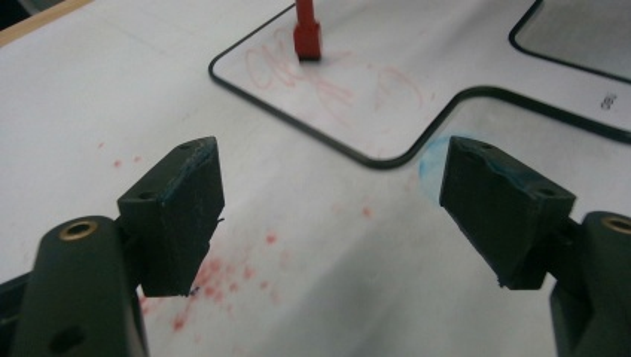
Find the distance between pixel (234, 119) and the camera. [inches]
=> approx. 7.8 in
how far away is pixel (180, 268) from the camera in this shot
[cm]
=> approx. 7.9 cm
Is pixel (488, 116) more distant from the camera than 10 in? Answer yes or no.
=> no
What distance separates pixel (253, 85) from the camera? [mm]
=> approx. 212 mm
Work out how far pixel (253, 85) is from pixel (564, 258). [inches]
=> approx. 7.4 in
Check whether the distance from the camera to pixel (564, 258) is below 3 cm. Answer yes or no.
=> no
